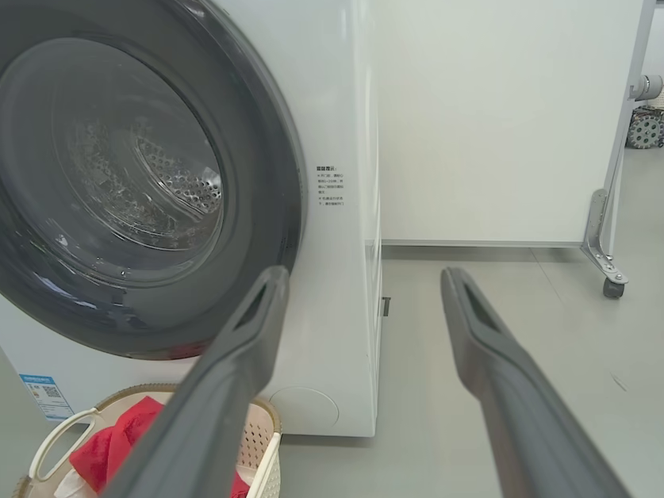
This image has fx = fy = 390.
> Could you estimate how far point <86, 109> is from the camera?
Point <86, 109> sits about 42.3 cm away.
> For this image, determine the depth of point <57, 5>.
Depth: 32.3 cm.
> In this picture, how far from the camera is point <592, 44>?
Roughly 75.3 cm.
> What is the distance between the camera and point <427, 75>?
The depth is 83.6 cm.
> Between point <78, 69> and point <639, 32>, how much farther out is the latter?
About 33.8 cm further away.
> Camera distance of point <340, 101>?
Depth: 35.2 cm.
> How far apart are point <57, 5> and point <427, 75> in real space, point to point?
Close to 69.8 cm.
